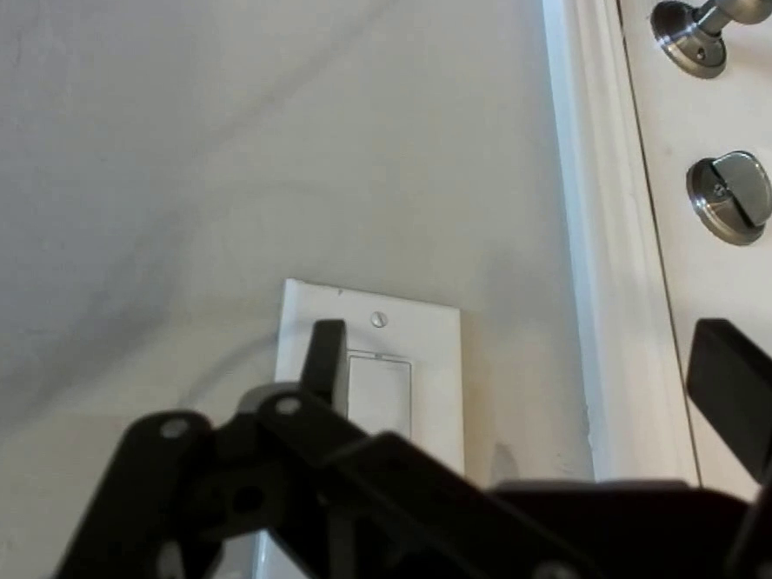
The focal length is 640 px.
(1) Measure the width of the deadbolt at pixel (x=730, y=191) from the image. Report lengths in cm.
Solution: ~4.7 cm
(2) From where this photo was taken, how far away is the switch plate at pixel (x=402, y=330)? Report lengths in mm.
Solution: ~269 mm
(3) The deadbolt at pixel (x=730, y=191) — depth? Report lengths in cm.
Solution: ~40.1 cm
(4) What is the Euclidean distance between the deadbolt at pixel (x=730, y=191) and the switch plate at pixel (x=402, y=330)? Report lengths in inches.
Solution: ~10.1 in
